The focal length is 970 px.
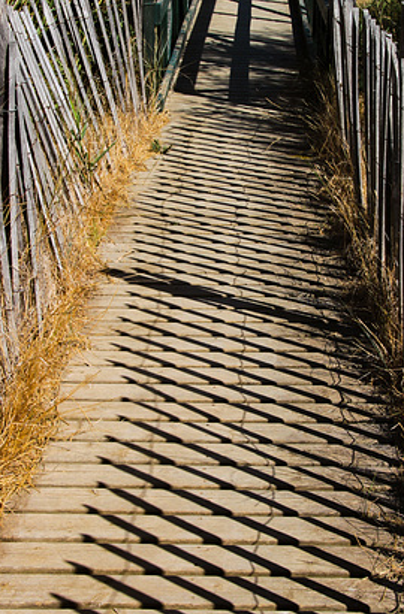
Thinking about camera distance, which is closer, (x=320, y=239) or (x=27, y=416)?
(x=27, y=416)

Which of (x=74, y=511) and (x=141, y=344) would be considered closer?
(x=74, y=511)

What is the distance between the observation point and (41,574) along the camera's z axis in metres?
2.80

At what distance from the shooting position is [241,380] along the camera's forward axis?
12.5 ft

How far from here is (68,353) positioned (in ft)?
13.0

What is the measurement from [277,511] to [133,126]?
377 centimetres

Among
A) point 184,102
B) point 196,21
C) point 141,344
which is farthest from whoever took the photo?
point 196,21

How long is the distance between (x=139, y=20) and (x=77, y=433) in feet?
12.7

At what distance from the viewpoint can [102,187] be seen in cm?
542

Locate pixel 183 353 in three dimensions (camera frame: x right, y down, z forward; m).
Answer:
(-0.08, 0.19, 4.01)

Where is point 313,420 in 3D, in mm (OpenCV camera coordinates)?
(405, 413, 3539)

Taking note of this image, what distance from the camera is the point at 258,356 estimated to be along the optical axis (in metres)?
3.98

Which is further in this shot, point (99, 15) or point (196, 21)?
point (196, 21)

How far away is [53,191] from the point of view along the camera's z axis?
14.0 feet

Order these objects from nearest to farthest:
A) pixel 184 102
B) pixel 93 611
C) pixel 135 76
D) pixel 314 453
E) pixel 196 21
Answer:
1. pixel 93 611
2. pixel 314 453
3. pixel 135 76
4. pixel 184 102
5. pixel 196 21

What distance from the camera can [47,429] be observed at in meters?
3.44

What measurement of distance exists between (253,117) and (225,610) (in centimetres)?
497

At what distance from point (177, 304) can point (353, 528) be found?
1689 mm

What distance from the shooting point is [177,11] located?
8.74 m

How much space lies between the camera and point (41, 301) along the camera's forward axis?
12.8ft

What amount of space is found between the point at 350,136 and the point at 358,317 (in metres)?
1.48

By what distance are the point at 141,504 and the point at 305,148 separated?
3950mm

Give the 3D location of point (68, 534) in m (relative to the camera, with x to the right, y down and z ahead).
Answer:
(-0.40, 0.68, 2.95)
